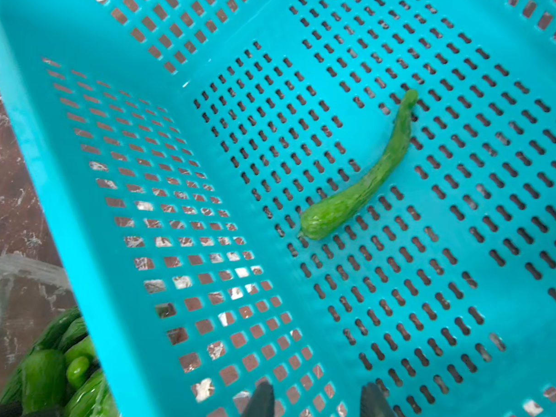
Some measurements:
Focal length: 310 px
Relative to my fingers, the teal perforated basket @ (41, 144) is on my left.
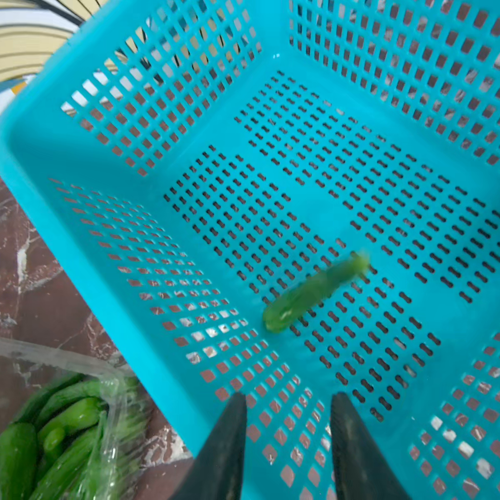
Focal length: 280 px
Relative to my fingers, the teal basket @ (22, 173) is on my left.
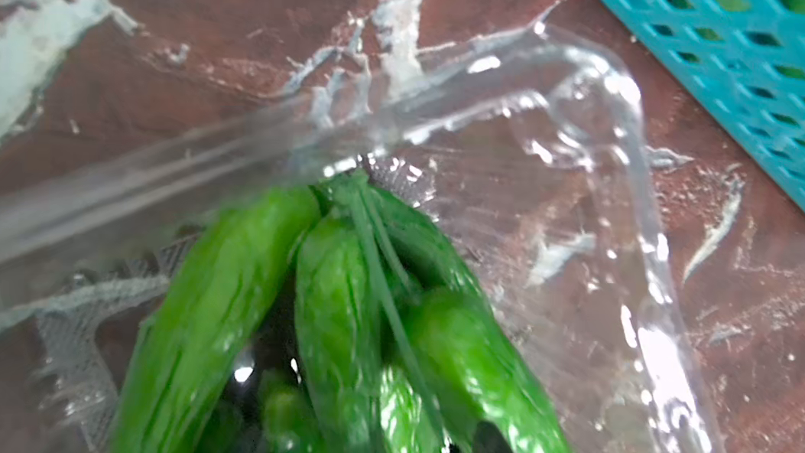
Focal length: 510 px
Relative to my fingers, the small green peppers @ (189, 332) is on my left.
